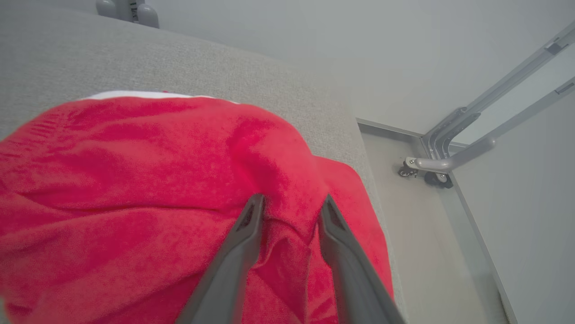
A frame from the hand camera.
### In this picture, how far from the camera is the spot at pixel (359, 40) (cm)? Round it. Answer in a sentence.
Looking through the camera, the spot at pixel (359, 40) is about 52 cm away.

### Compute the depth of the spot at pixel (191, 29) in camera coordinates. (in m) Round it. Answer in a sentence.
From the viewpoint of this photo, the spot at pixel (191, 29) is 0.50 m away.

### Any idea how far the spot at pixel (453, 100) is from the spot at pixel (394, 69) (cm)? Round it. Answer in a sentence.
The vector from the spot at pixel (453, 100) to the spot at pixel (394, 69) has a length of 25 cm.

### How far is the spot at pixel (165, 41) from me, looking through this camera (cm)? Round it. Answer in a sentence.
The z-distance from the camera to the spot at pixel (165, 41) is 27 cm.

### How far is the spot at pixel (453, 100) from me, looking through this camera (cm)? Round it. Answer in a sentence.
Relative to the camera, the spot at pixel (453, 100) sits at a depth of 67 cm.

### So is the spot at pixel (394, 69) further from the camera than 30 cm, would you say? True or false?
True

